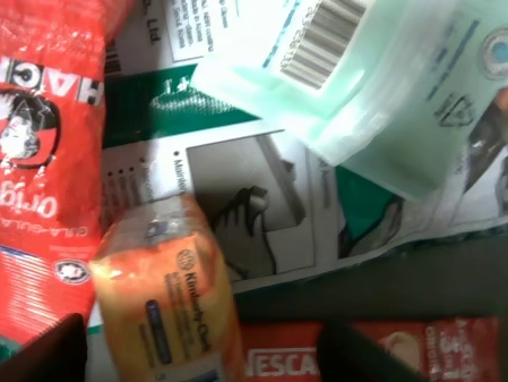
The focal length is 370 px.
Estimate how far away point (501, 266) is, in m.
0.152
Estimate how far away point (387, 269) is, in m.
0.142
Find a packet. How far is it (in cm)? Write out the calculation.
Position in the image: (157, 264)
Edge pixels: (104, 325), (231, 297)
Size in the image = √((231 − 104)² + (325 − 297)²) = 130 px
True size ≈ 2.5 cm
Depth = focal length × true size ÷ size in the image = 370 × 2.5 ÷ 130 = 7.1 cm
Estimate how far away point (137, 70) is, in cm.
9.9
